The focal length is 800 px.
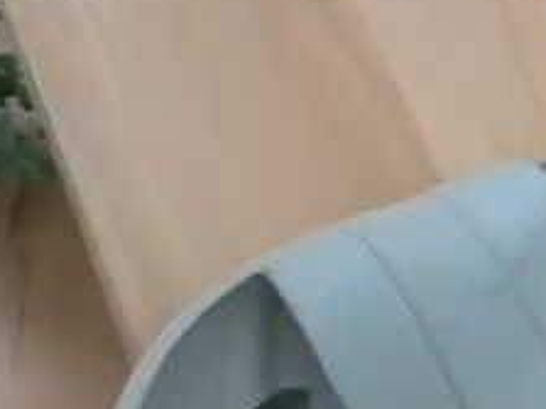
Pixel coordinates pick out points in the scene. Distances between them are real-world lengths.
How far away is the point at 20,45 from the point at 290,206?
0.282 ft

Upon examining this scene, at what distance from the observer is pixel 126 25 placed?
25.2 centimetres

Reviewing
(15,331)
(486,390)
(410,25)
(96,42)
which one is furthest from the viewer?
(15,331)

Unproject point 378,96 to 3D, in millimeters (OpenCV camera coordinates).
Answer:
(35, -35, 266)

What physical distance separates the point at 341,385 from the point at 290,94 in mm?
113

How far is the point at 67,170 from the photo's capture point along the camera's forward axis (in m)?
0.230

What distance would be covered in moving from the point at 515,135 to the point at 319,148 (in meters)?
0.074

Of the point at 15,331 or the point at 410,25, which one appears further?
the point at 15,331

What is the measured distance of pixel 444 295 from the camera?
18.0 cm

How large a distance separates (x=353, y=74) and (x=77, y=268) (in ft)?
0.531

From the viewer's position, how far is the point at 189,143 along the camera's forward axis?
24.1cm

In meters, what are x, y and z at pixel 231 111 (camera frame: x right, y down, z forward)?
(-0.011, -0.027, 0.249)

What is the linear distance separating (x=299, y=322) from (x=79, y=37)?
11.4cm

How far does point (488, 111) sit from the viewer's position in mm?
277

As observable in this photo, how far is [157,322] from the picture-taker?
215 mm

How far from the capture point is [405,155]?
10.22 inches

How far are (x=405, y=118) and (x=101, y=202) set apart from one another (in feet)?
0.332

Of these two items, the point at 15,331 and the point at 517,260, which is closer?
the point at 517,260

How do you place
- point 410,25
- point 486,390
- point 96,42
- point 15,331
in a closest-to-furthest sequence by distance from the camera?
point 486,390 < point 96,42 < point 410,25 < point 15,331

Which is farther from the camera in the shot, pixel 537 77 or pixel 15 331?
pixel 15 331

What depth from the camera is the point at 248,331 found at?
0.629 feet

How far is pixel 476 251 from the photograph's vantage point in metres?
0.186

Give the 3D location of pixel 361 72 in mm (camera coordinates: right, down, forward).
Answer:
(30, -44, 268)
